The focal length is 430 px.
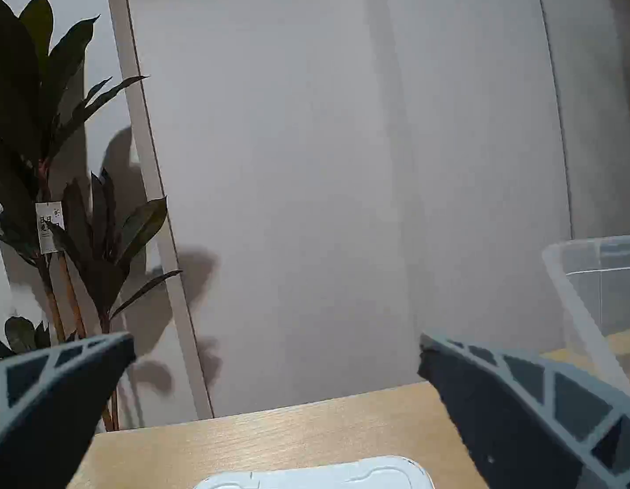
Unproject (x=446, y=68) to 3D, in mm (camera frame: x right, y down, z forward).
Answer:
(407, -532, 1272)

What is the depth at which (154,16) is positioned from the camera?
1.323 meters

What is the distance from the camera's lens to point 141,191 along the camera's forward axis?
1.218 m

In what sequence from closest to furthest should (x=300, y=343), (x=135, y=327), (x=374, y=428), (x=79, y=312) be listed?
(x=374, y=428)
(x=79, y=312)
(x=135, y=327)
(x=300, y=343)

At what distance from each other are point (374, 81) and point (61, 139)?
0.996 meters

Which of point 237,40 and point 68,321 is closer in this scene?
point 68,321

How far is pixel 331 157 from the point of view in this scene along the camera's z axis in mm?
1456

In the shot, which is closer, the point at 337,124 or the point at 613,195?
the point at 337,124

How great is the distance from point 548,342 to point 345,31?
4.194 ft

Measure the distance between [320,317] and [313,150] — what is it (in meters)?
0.590

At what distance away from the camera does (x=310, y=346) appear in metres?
1.558

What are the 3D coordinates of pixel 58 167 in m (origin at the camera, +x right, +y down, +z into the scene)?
(-0.758, -0.223, 1.174)

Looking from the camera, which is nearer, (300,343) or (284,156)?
(284,156)

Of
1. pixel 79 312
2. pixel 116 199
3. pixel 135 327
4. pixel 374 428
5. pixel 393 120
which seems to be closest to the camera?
pixel 374 428

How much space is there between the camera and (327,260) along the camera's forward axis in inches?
59.52

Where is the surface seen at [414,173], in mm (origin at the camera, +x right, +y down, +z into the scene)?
(313, -219, 1328)

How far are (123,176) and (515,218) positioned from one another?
1.231 m

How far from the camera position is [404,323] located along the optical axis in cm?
157.4

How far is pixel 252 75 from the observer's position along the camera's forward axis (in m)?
1.387

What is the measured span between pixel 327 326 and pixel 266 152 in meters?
0.654

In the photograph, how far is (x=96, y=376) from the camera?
0.089 meters

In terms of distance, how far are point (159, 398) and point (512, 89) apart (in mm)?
1505

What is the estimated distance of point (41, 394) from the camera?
72 millimetres
